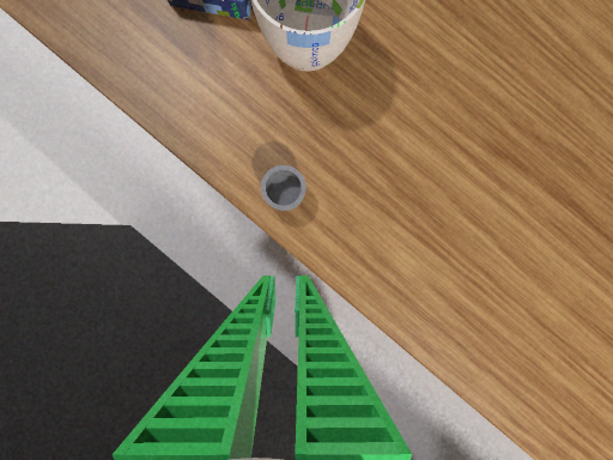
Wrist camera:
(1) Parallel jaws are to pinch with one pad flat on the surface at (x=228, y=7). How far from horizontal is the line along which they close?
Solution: 0°
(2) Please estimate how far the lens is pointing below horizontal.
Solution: 90°
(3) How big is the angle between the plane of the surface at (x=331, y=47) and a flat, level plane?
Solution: 86°
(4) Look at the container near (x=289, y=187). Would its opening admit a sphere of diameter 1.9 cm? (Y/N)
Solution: Y
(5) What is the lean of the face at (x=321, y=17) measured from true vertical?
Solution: 90°
